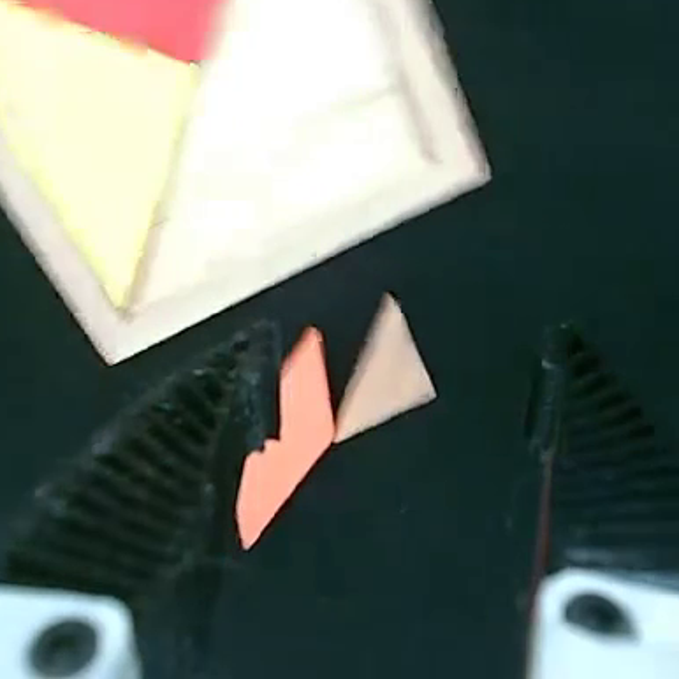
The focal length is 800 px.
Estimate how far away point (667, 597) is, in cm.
7.5
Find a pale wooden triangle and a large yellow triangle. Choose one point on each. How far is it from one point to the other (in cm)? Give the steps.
Pale wooden triangle: pixel (389, 384), depth: about 24.9 cm
Large yellow triangle: pixel (88, 106), depth: about 21.4 cm
Difference across the image: about 11.6 cm
Depth difference = 24.9 - 21.4 = 3.5 cm
Total distance = sqrt(difference across the image^2 + depth difference^2) = sqrt(11.6^2 + 3.5^2) = 12.1 cm
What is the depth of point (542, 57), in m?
0.230
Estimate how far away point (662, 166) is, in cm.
24.5
